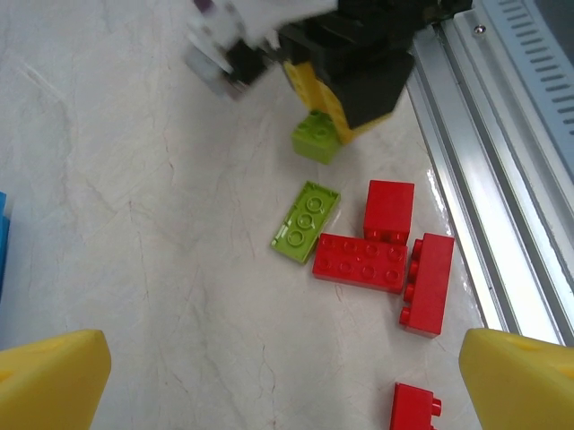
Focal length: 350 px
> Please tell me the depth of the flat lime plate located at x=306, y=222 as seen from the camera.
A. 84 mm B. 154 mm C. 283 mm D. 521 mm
C. 283 mm
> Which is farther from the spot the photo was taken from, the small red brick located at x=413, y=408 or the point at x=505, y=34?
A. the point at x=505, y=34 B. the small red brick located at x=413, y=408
A. the point at x=505, y=34
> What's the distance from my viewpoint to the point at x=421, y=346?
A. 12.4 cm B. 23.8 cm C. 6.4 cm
B. 23.8 cm
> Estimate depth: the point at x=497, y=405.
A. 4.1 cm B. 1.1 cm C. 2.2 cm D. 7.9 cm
D. 7.9 cm
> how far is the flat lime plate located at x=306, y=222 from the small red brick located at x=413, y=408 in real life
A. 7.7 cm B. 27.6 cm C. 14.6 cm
C. 14.6 cm
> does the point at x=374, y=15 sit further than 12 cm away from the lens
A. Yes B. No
A. Yes
